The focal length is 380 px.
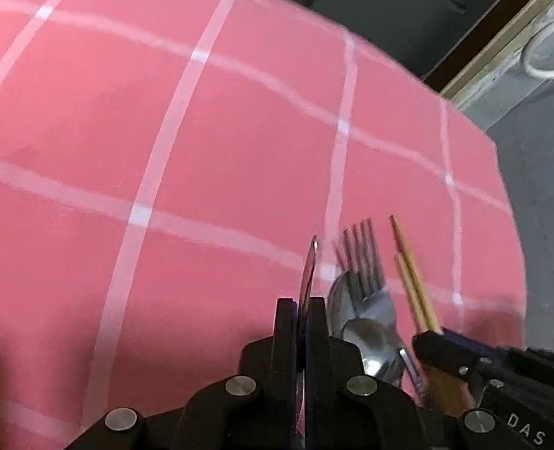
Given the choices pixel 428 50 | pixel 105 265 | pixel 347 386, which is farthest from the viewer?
pixel 428 50

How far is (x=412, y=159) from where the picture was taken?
27.0cm

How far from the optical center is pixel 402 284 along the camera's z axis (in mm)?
222

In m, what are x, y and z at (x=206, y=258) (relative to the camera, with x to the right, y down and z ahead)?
(-0.033, 0.016, 0.177)

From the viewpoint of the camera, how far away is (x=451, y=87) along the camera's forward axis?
819 millimetres

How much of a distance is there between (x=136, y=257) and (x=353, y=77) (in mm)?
206

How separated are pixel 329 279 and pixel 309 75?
13.9 centimetres

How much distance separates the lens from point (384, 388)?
0.257ft

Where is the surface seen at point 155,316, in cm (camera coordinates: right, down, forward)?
(-5.4, 4.0, 15.8)

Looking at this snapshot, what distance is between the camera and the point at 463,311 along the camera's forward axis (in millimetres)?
234

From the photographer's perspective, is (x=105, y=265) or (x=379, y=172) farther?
(x=379, y=172)

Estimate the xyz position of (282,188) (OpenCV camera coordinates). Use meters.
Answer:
(0.003, -0.020, 0.210)

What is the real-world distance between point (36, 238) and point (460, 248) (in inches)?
10.44

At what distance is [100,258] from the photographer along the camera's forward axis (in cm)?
15.6

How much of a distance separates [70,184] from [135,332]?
0.074m

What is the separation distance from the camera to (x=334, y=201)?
0.225 meters

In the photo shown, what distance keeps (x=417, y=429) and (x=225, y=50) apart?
22.0 cm

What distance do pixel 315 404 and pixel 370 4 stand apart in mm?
1140

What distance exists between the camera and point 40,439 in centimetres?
11.6

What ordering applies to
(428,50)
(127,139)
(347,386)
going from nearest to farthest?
(347,386) < (127,139) < (428,50)

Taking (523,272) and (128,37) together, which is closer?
(128,37)

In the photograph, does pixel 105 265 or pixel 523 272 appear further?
pixel 523 272

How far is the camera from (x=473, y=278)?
251mm
